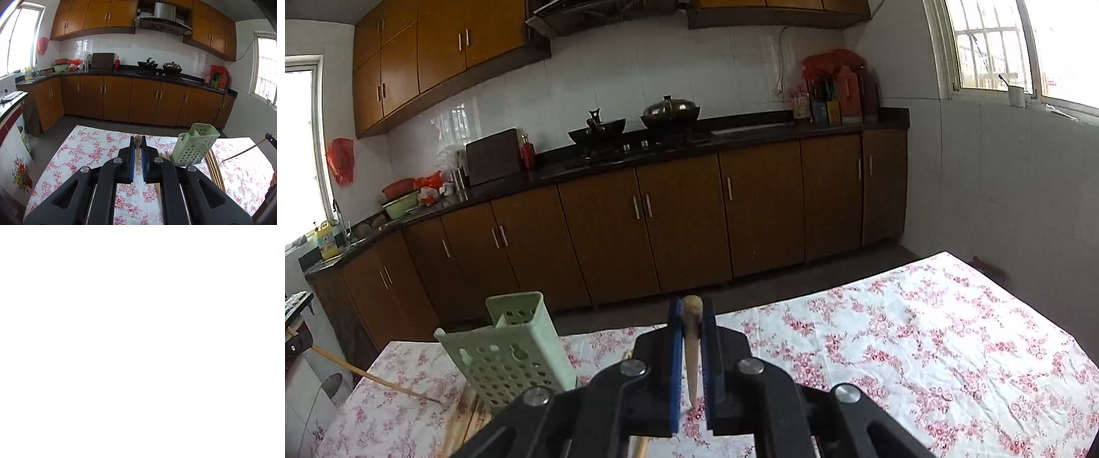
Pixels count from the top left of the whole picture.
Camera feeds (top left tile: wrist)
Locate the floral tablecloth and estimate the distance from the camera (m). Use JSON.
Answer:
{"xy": [90, 152], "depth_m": 0.316}

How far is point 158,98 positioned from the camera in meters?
1.401

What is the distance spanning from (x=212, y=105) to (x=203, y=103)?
0.202m

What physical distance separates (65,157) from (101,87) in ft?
3.940

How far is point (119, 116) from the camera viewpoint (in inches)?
60.52

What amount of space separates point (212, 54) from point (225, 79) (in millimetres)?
599

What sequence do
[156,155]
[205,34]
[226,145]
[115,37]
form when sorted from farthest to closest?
1. [115,37]
2. [205,34]
3. [226,145]
4. [156,155]

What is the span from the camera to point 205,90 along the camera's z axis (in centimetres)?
132.8

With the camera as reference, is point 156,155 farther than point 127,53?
No

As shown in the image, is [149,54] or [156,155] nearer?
[156,155]

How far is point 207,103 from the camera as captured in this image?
141.2 cm

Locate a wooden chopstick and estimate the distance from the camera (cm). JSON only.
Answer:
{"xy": [138, 148], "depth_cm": 12.1}

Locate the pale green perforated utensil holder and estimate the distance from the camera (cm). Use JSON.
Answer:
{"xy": [194, 145], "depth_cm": 26.2}

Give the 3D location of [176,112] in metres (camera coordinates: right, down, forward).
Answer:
(0.558, -0.004, 1.495)

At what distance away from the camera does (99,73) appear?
1.267 m

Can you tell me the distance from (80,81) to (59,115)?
2.162 feet

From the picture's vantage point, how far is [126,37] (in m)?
1.500

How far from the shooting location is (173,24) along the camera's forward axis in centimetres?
104.4

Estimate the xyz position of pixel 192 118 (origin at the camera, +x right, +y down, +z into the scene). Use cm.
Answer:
(86.4, 9.4, 153.9)

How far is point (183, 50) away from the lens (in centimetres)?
157.3
